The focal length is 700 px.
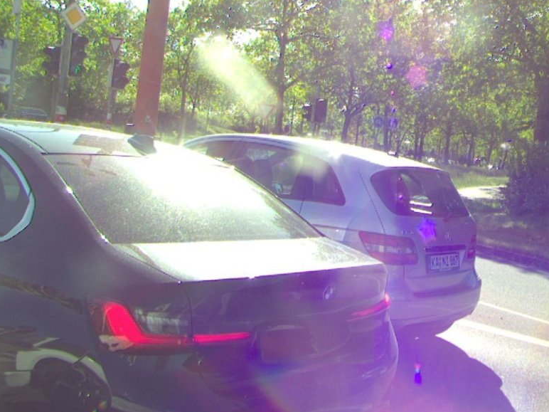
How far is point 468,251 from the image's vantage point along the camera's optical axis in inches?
223

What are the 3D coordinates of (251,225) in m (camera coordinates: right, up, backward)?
(-0.09, -0.08, -3.18)

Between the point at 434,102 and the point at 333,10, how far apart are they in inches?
286

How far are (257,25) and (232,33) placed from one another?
3.90 metres

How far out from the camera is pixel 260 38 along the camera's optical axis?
40683 millimetres

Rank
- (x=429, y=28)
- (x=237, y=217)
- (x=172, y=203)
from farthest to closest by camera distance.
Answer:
(x=429, y=28) > (x=237, y=217) > (x=172, y=203)

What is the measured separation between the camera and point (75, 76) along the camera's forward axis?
1437cm

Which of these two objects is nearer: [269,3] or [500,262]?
[500,262]

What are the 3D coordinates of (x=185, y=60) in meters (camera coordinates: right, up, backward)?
(-6.79, 11.05, -56.51)

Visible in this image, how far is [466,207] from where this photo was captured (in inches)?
230

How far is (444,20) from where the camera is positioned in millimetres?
27623

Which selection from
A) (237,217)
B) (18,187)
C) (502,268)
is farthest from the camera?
(502,268)

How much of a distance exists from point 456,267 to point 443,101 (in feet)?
81.5

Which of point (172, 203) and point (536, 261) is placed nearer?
point (172, 203)

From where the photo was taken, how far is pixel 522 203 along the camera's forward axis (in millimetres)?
17549

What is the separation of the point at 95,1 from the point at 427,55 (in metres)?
21.1

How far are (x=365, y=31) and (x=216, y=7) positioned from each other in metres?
7.35

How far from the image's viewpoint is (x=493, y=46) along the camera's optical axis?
26.7 meters

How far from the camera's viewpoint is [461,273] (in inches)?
222

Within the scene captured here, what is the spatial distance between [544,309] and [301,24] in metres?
31.8

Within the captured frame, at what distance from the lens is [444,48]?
2888 centimetres

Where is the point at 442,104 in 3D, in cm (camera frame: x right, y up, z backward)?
(715, 416, -2896)
